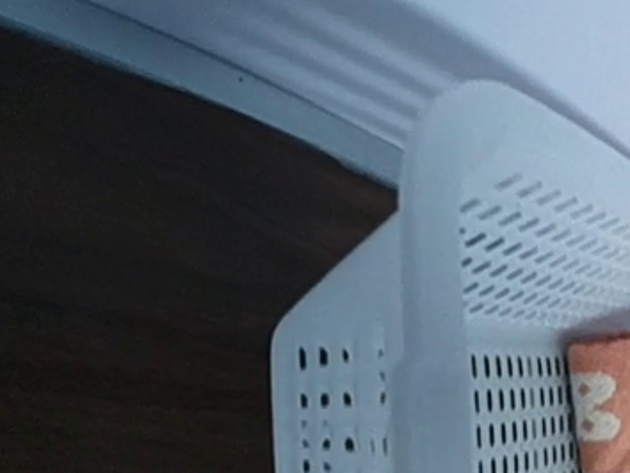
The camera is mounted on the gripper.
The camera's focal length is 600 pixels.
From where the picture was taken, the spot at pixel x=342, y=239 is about 23 cm away.
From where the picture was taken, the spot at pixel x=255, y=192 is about 21 cm away.
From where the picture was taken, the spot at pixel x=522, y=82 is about 22 cm away.
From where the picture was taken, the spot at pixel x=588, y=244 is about 20 cm away.
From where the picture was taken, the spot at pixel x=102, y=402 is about 16 cm away.
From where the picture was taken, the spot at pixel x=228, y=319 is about 19 cm away.
